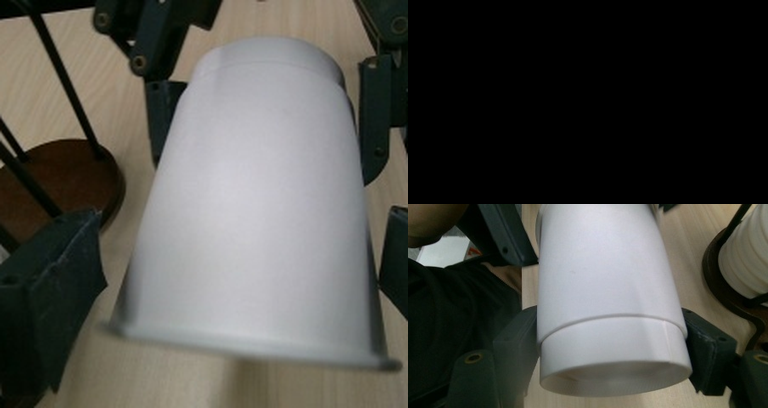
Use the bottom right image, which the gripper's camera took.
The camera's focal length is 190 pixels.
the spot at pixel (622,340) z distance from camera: 0.052 metres
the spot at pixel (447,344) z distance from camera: 0.208 metres
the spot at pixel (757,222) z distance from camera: 0.131 metres
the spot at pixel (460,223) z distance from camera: 0.357 metres
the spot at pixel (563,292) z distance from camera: 0.062 metres
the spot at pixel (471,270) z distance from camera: 0.299 metres
